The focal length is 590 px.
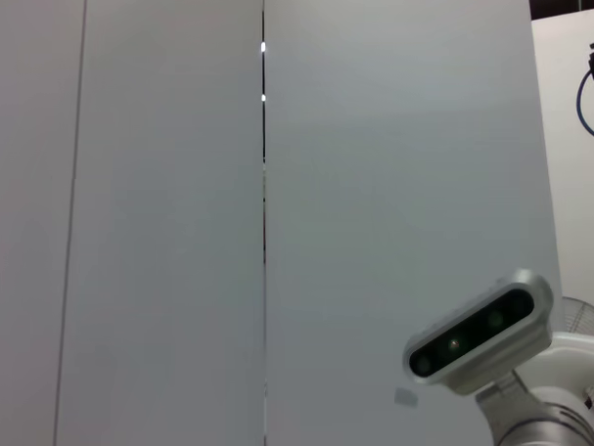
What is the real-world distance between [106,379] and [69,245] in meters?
0.13

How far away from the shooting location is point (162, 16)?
717mm

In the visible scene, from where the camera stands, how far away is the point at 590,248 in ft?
7.45

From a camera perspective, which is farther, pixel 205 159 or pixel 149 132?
pixel 205 159

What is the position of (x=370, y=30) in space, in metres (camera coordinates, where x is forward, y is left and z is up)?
(0.925, -0.113, 0.296)

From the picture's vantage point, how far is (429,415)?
79.3 centimetres

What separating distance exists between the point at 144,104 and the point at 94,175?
129mm

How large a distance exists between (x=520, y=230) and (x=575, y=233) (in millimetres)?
1678

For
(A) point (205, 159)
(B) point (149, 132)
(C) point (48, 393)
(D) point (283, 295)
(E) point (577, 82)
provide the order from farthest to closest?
(E) point (577, 82), (D) point (283, 295), (A) point (205, 159), (B) point (149, 132), (C) point (48, 393)

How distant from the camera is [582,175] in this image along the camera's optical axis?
7.520 feet

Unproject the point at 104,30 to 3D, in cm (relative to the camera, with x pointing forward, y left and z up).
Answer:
(60.7, 19.4, 19.4)

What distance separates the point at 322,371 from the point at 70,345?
16.60 inches

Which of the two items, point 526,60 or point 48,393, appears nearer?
point 48,393

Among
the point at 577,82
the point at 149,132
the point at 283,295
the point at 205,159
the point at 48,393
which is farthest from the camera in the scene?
the point at 577,82

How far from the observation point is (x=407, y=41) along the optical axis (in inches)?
35.46

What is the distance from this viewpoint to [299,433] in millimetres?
841

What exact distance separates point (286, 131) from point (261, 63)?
0.438 feet

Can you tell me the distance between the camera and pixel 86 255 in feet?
1.77

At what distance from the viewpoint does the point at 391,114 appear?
885 mm

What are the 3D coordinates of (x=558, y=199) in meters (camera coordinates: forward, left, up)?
(2.320, -1.006, 0.092)

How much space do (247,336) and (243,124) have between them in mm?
313

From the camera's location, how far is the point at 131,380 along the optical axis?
1.900ft

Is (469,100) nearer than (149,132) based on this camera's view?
No
